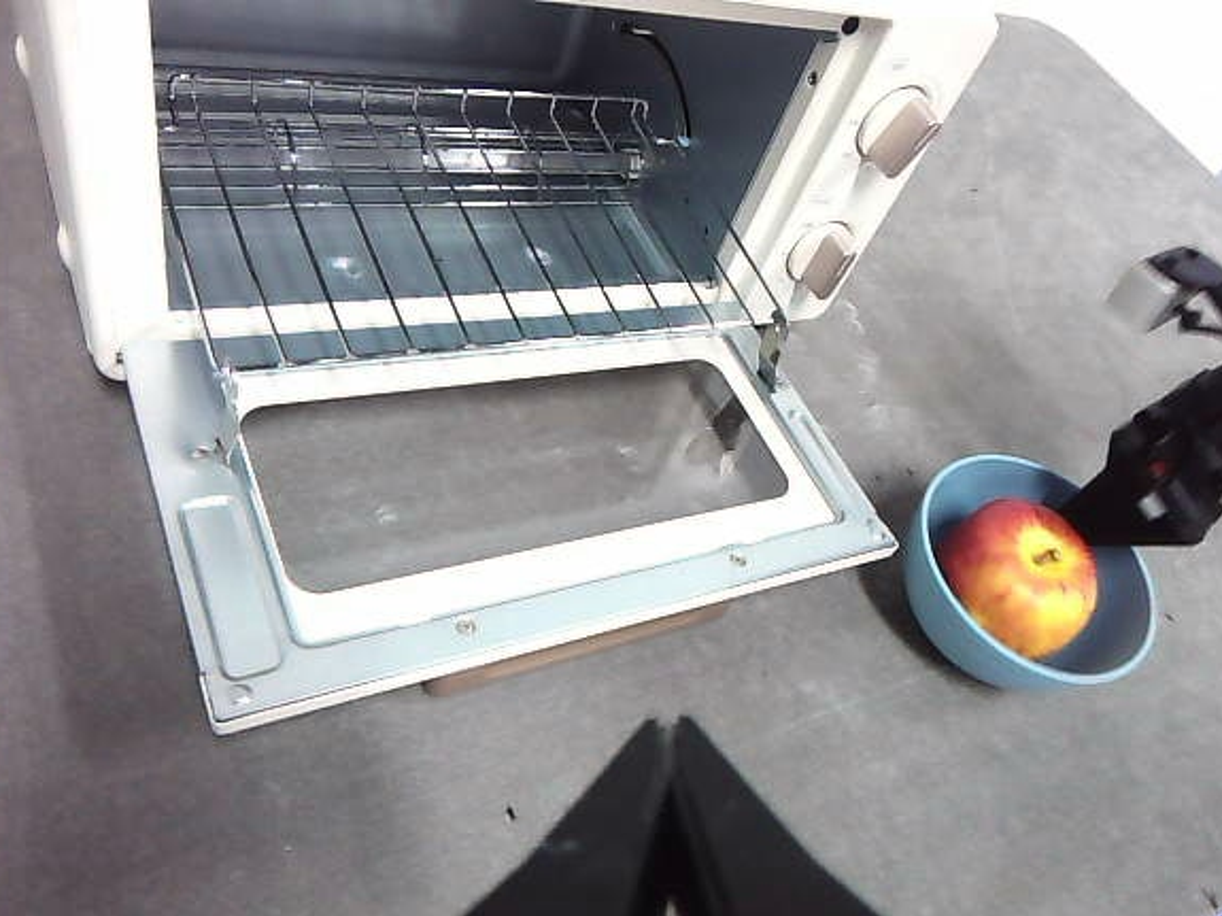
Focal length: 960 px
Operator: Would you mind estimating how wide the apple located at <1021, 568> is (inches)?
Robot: 3 inches
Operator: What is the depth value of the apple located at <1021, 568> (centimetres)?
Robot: 44 centimetres
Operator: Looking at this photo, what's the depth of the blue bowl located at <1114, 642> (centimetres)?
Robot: 46 centimetres
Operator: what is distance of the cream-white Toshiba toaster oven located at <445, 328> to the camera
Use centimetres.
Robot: 43 centimetres
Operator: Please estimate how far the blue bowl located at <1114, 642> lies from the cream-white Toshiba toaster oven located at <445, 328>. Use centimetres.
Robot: 34 centimetres
